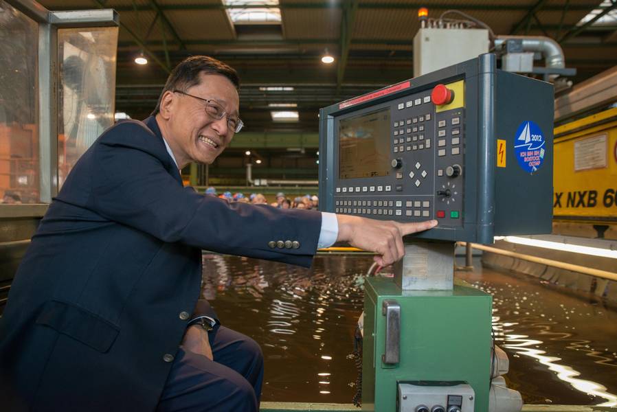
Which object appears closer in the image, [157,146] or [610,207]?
[157,146]

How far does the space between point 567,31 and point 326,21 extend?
421cm

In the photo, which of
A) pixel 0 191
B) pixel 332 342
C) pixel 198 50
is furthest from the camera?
pixel 198 50

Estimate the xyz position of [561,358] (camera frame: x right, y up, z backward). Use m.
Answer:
(1.18, -0.71, -1.81)

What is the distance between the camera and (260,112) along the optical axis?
39.1 ft

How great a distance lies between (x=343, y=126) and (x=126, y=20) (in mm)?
7161

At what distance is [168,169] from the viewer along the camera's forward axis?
0.95 metres

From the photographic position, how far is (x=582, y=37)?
296 inches

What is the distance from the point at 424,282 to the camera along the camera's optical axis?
1.05 meters

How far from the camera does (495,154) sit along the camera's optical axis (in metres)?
0.87

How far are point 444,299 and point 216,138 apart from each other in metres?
0.75

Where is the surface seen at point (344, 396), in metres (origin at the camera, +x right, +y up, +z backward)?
(0.15, -0.77, -1.56)

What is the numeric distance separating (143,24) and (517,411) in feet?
26.5

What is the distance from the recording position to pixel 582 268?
2.66 metres

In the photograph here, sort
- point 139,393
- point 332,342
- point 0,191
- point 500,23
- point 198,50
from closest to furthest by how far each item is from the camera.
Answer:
point 139,393 → point 0,191 → point 332,342 → point 500,23 → point 198,50

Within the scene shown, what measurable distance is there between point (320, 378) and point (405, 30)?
6939 millimetres

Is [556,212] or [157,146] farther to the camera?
[556,212]

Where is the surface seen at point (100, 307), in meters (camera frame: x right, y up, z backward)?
(-0.45, -0.22, -0.83)

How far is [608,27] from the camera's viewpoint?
6785 millimetres

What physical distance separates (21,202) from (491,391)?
204 centimetres

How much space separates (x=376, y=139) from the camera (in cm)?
115

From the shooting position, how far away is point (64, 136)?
1953 millimetres
